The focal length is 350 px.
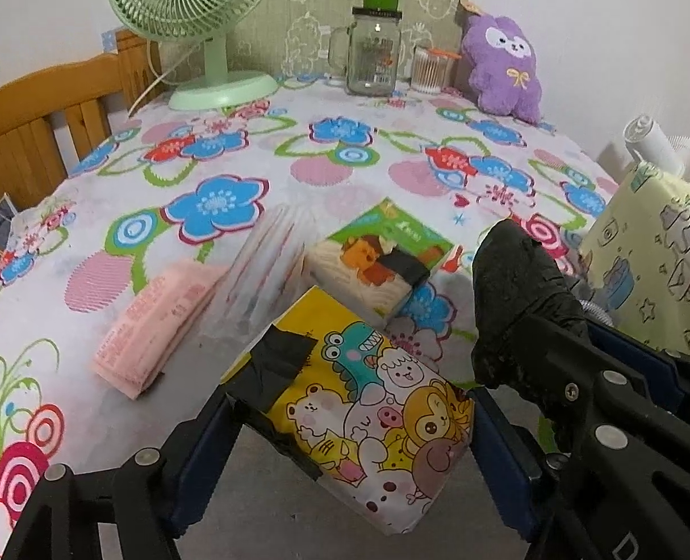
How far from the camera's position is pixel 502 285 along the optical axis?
5.15 inches

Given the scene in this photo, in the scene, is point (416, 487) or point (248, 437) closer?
point (416, 487)

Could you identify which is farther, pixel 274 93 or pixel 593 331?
pixel 274 93

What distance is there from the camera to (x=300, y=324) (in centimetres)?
11.2

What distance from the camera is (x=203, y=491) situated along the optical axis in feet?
0.234

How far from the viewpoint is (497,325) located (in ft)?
0.415

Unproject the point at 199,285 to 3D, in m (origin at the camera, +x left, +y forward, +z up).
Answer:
(0.080, 0.181, -0.002)

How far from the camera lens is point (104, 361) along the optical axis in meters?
0.143

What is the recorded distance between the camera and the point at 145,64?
456 mm

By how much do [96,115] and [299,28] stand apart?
1.392ft

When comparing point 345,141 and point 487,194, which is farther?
point 345,141

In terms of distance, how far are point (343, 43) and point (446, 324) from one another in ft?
1.812

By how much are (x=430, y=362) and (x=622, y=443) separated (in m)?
0.123

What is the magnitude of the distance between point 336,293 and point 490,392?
0.091 metres

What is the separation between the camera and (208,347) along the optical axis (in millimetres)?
163

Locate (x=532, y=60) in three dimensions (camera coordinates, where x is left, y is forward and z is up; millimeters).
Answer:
(-315, 446, 379)

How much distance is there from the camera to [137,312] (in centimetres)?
16.4

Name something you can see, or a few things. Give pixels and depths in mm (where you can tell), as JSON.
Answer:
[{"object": "floral tablecloth", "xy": [211, 200], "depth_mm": 253}, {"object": "pink packet", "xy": [160, 324], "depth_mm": 159}, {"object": "wooden headboard", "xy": [22, 136]}, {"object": "clear packet", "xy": [264, 262]}, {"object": "glass jar mug", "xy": [373, 52]}, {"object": "cotton swab jar", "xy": [429, 70], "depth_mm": 487}]
